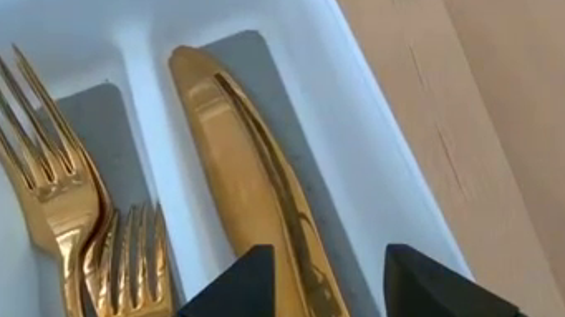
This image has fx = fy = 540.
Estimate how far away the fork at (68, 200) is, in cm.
17.1
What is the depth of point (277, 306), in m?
0.163
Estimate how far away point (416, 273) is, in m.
0.090
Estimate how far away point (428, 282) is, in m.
0.085
